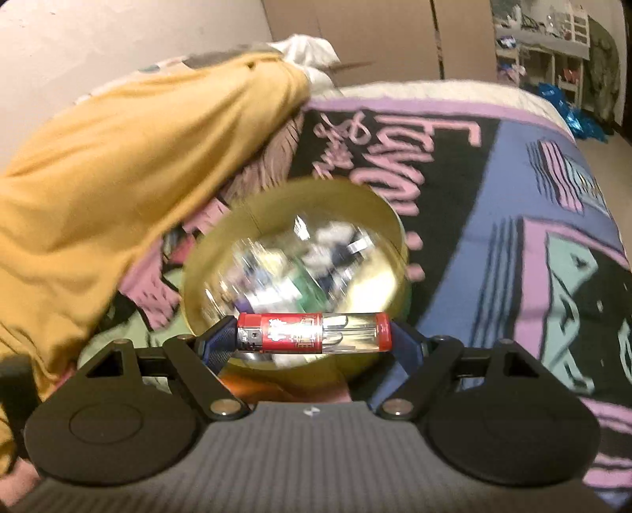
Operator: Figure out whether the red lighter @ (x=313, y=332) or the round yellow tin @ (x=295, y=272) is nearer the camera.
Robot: red lighter
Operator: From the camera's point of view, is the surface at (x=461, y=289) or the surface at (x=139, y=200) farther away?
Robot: surface at (x=139, y=200)
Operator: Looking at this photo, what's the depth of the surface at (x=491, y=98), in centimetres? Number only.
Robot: 59.5
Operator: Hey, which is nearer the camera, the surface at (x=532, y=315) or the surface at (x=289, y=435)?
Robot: surface at (x=289, y=435)
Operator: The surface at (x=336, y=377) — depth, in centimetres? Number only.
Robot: 27.2
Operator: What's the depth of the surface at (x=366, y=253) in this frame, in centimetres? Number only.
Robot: 36.7
